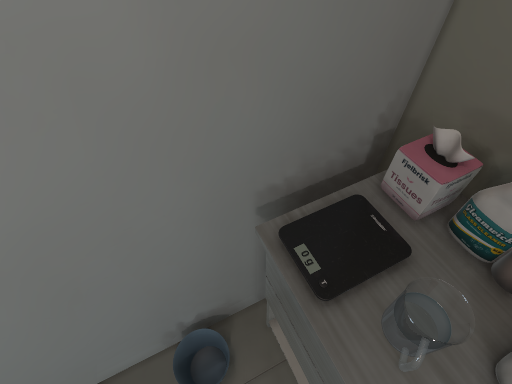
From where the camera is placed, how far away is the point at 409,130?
740 millimetres

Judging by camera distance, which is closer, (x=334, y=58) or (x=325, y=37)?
(x=325, y=37)

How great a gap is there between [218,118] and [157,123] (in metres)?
0.10

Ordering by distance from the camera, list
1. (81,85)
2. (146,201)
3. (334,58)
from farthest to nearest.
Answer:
1. (146,201)
2. (334,58)
3. (81,85)

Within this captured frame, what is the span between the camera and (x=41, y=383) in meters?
0.90

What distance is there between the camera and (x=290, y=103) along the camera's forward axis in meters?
0.54

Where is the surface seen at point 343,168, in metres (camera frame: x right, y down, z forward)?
(0.244, -0.065, 0.801)

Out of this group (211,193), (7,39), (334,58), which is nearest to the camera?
(7,39)

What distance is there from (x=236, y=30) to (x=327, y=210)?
0.39m

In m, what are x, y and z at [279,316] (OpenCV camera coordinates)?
(0.066, 0.348, 0.804)

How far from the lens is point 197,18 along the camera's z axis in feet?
1.20

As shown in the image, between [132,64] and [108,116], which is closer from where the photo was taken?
[132,64]

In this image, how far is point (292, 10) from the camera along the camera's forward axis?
0.41 meters

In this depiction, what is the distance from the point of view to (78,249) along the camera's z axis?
0.56 m

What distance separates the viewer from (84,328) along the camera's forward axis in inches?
30.79

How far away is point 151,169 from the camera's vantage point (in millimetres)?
502

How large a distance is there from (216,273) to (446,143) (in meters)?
0.70

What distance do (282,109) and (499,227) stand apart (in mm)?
431

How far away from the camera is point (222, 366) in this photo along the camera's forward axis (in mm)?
1149

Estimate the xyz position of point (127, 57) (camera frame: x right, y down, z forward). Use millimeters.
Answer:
(-161, -168, 360)

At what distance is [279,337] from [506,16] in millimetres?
1124

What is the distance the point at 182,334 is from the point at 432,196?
1050 millimetres

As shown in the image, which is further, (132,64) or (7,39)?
(132,64)
